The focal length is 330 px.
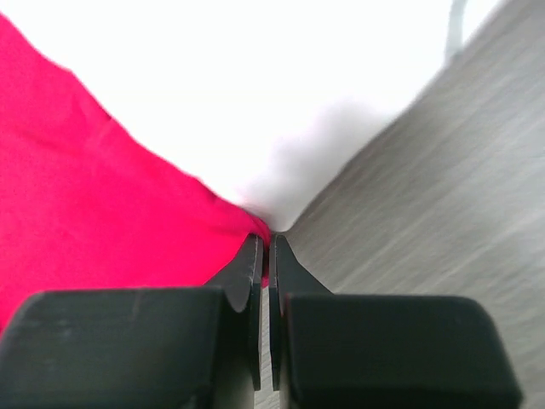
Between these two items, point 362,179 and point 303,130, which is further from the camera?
point 362,179

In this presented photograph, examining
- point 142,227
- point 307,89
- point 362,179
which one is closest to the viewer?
point 307,89

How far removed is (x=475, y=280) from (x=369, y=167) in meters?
0.07

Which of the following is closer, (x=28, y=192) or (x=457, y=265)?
(x=457, y=265)

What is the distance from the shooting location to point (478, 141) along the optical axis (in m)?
0.15

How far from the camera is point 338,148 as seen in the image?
15.5 centimetres

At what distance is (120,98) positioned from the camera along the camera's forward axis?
155 millimetres

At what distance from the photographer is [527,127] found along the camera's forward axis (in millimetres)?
138

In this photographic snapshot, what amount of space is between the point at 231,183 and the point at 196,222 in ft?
0.12

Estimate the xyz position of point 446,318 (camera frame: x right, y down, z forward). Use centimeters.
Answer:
(1.8, 1.2, 3.4)

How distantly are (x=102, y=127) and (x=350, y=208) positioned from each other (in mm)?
141

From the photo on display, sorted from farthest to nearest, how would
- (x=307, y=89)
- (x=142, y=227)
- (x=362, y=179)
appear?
(x=142, y=227)
(x=362, y=179)
(x=307, y=89)

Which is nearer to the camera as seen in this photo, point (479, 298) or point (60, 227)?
point (479, 298)

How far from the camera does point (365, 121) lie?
0.15m

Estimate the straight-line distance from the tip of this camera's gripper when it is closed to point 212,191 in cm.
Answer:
4.6

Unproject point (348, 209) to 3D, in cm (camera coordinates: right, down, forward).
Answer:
(3.9, 0.3, 17.6)

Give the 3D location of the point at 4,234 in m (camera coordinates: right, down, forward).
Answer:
(-0.176, 0.020, 0.215)

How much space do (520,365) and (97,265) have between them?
0.24 meters

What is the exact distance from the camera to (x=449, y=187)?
0.15 metres

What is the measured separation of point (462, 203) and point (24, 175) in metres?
0.24

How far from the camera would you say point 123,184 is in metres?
0.19

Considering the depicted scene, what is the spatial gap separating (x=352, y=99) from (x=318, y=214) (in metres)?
0.07

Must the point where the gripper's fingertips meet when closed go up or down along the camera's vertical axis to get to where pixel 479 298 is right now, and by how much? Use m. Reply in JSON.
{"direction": "down", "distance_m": 0.027}

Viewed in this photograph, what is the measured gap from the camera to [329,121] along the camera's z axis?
0.15 meters

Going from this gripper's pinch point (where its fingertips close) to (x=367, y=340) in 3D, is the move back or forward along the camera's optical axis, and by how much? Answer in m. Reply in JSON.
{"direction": "back", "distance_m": 0.117}

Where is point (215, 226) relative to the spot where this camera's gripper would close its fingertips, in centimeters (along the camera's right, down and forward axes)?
(-2.9, -0.6, 3.2)

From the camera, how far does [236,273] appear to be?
0.323ft
